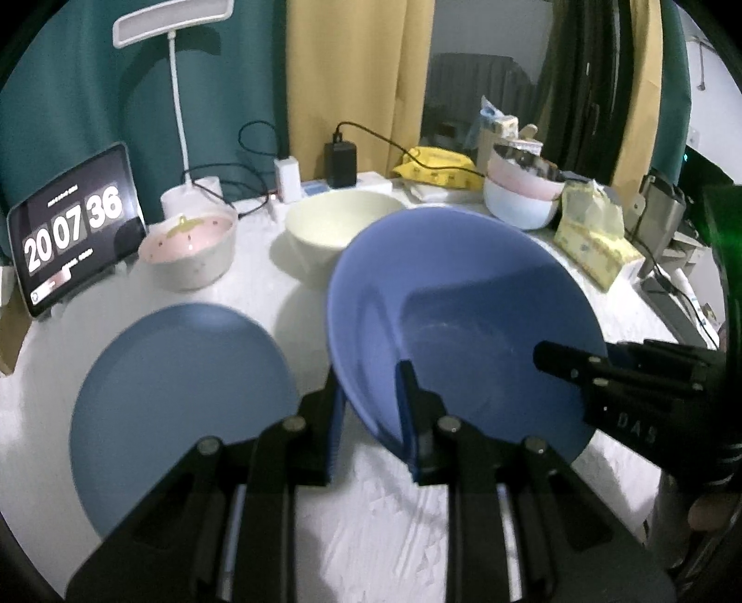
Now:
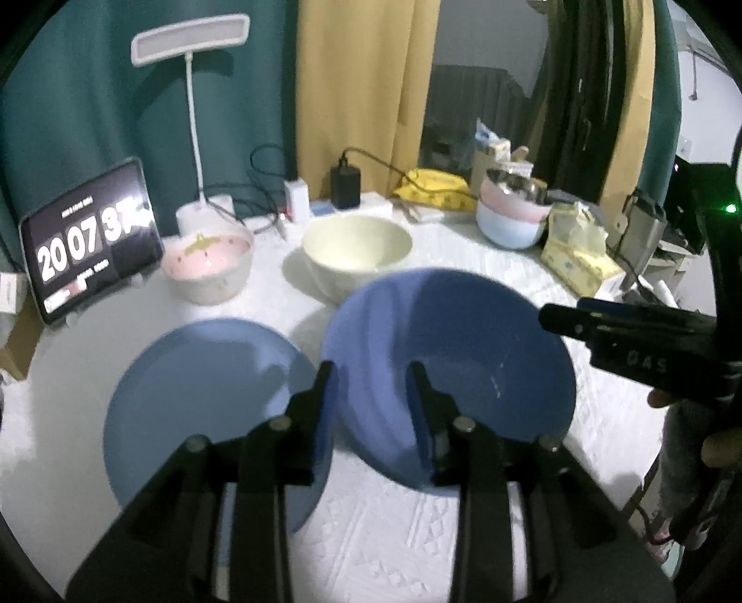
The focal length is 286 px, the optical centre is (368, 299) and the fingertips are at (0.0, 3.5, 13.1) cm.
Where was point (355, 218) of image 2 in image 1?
[350, 196]
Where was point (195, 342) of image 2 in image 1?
[166, 331]
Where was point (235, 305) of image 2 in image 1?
[216, 291]
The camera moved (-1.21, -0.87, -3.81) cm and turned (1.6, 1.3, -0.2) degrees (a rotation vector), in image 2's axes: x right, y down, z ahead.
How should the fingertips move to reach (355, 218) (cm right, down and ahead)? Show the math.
Same point in image 1: (350, 196)
Lens distortion: too large to triangulate
Depth ≈ 33.9 cm
Right of the camera ≈ -1.6 cm
Down from the camera ≈ -9.9 cm
From the fingertips = (right, down, depth) − fingertips = (-1.6, -9.9, 33.9) − (0.0, 3.5, 13.1) = (-1.6, -13.4, 20.8) cm
Is that point where the fingertips would close? no
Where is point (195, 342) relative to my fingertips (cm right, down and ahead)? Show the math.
Same point in image 1: (166, 331)
Lens distortion: too large to triangulate
Depth ≈ 22.4 cm
Right of the camera ≈ -15.9 cm
Down from the camera ≈ 3.9 cm
From the fingertips = (right, down, depth) − fingertips = (-15.9, 3.9, 22.4) − (0.0, 3.5, 13.1) = (-15.9, 0.4, 9.3) cm
Is that point where the fingertips would close? no
